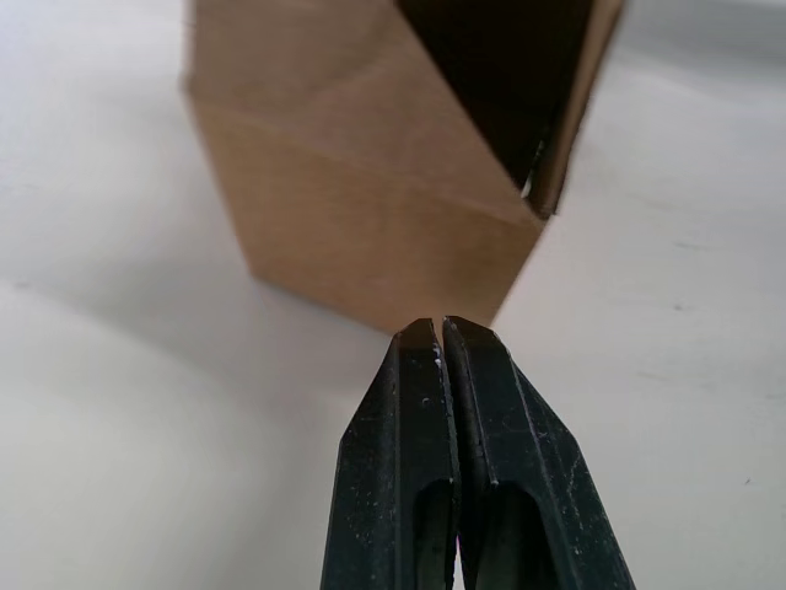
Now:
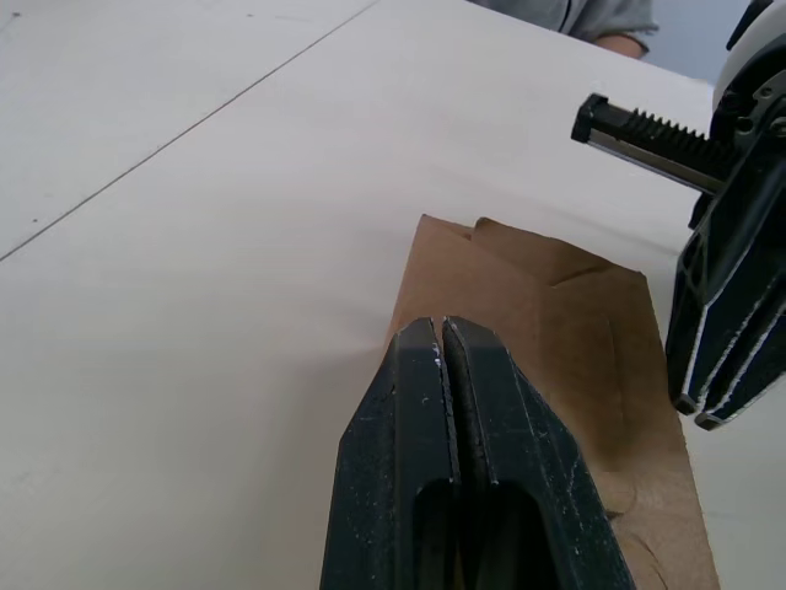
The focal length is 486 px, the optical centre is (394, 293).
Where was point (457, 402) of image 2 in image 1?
on the gripper
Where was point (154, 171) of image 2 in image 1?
out of view
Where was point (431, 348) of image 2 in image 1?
on the gripper
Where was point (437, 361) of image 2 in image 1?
on the gripper
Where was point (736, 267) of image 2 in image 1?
moved
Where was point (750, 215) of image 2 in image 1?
out of view
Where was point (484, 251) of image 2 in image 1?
moved
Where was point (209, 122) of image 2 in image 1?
out of view
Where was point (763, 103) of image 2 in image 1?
out of view
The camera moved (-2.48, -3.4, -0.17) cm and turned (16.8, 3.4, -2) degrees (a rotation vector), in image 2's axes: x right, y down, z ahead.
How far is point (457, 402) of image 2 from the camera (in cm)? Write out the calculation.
Same point in image 1: it moves with the camera, so can't triangulate
Depth by eye: about 6.9 cm
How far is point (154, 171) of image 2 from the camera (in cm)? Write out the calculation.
Same point in image 1: out of view, so can't triangulate
Depth by eye: about 22.2 cm
